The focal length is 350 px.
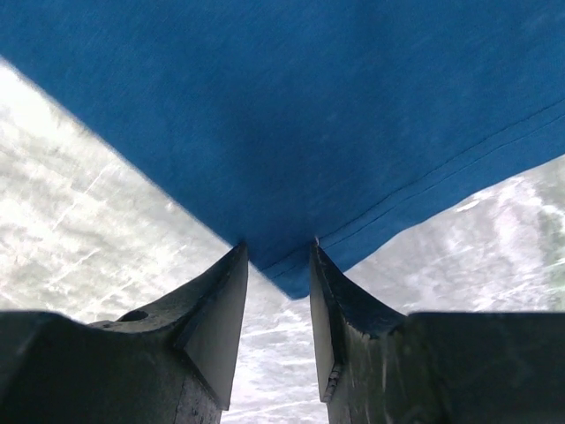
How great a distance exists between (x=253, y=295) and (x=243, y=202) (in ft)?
0.206

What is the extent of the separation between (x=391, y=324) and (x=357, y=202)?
0.081m

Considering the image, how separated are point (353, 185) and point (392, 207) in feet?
0.075

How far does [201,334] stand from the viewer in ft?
0.256

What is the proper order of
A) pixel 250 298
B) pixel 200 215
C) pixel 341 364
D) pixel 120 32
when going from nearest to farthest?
pixel 341 364 < pixel 120 32 < pixel 200 215 < pixel 250 298

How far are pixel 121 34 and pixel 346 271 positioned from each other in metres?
0.135

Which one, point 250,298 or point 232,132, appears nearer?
point 232,132

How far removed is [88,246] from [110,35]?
88 mm

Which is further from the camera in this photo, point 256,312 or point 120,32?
point 256,312

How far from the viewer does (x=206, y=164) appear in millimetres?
123

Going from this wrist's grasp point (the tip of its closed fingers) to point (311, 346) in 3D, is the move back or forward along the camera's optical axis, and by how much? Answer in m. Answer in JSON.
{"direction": "forward", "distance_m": 0.073}

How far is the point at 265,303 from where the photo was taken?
0.185m

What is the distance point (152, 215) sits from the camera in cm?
13.5

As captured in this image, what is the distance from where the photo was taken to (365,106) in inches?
4.58

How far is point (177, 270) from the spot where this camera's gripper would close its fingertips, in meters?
0.048

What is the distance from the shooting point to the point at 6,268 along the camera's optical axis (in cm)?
14.5

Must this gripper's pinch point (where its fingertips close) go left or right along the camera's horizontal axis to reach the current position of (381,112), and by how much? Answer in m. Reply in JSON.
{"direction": "right", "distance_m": 0.037}

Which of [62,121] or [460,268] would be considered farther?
[460,268]

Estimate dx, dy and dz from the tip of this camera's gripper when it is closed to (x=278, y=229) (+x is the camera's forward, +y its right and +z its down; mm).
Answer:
(0, 1, -10)

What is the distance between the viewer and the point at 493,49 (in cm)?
10.8

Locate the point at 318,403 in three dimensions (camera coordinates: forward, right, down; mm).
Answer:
(291, 24, 163)

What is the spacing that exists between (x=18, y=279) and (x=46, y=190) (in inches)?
2.24

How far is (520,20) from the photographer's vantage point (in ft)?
0.334

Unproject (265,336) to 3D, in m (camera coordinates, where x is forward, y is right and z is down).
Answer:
(0.207, -0.015, 0.075)

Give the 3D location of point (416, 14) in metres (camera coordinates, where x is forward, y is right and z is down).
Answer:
(0.098, 0.036, -0.056)

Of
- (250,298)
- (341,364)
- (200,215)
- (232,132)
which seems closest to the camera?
(341,364)

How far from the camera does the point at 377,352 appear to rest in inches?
1.81
